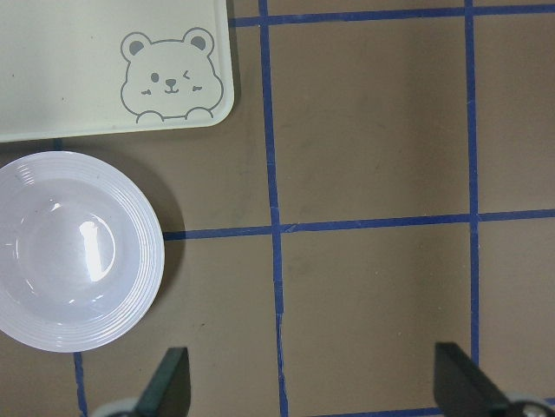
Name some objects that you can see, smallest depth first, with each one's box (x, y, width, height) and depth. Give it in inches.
white bear tray: [0, 0, 233, 142], 17.8 in
white plate: [0, 152, 164, 200], 18.4 in

